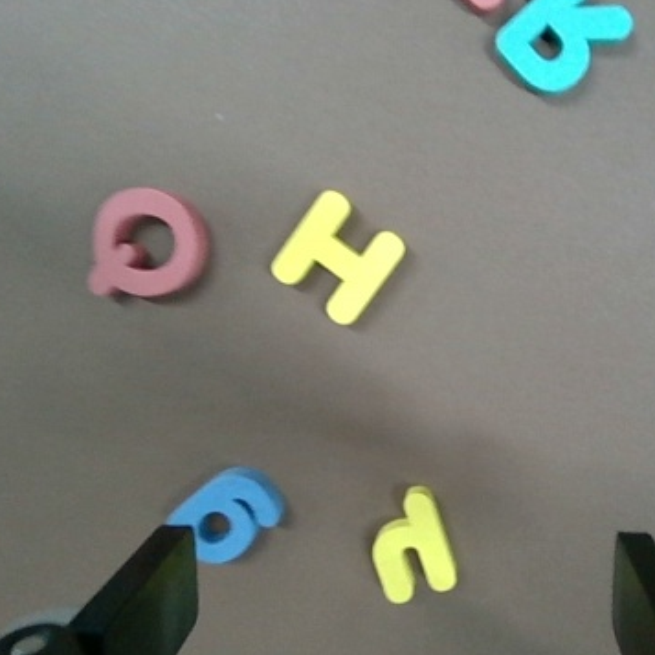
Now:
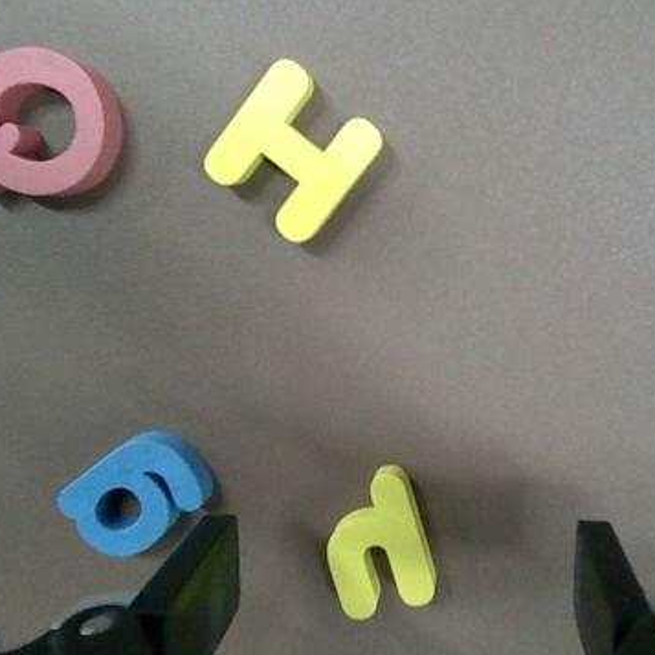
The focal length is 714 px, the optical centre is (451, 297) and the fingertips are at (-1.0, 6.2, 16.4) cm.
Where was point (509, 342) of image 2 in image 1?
[505, 389]
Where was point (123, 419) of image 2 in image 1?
[214, 459]
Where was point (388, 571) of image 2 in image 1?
[420, 566]
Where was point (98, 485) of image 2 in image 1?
[197, 510]
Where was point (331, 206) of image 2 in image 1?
[368, 297]
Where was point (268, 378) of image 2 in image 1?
[323, 424]
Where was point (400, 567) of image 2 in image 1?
[429, 563]
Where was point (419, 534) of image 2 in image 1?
[443, 537]
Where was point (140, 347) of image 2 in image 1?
[225, 404]
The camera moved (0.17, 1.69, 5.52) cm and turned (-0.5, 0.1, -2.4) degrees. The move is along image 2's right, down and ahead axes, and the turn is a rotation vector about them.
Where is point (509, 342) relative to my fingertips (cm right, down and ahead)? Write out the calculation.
In image 1: (505, 389)
Lens distortion: small
Without the rotation = (505, 389) rotated by (0.5, -0.1, 2.4) degrees = (500, 385)
Disparity in y = 385 - 342 = 43 px
Pixels from centre = 385 - 297 = 88 px
Depth = (focal length * move down - pixels from centre * move ahead) / disparity = (714 * 1.69 - 88 * 5.52) / 43 = (1206.66 - 485.76) / 43 = 720.9 / 43 = 16.8 cm
Right of the camera = (x - centre x) * depth / focal length = (509 - 451) * 16.8 / 714 = 1.4 cm
Down from the camera = (y - centre y) * depth / focal length = (342 - 297) * 16.8 / 714 = 1.1 cm
From the fingertips = (right, down, depth) - fingertips = (1.4, 1.1, 16.8) - (-1.0, 6.2, 16.4) = (2.4, -5.1, 0.4) cm
Would the fingertips close on that exact spot? no
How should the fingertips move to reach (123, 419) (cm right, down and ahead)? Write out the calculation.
In image 1: (214, 459)
Lens distortion: small
Without the rotation = (214, 459) rotated by (0.5, -0.1, 2.4) degrees = (207, 442)
Disparity in x = 207 - 123 = 84 px
Pixels from centre = 207 - 451 = -244 px
Depth = (focal length * move right - pixels from centre * move ahead) / disparity = (714 * 0.17 - (-244) * 5.52) / 84 = (121.38 - (-1346.88)) / 84 = 1468.26 / 84 = 17.5 cm
Right of the camera = (x - centre x) * depth / focal length = (123 - 451) * 17.5 / 714 = -8.0 cm
Down from the camera = (y - centre y) * depth / focal length = (419 - 297) * 17.5 / 714 = 3.0 cm
From the fingertips = (right, down, depth) - fingertips = (-8.0, 3.0, 17.5) - (-1.0, 6.2, 16.4) = (-7.0, -3.2, 1.1) cm
Would the fingertips close on that exact spot? no
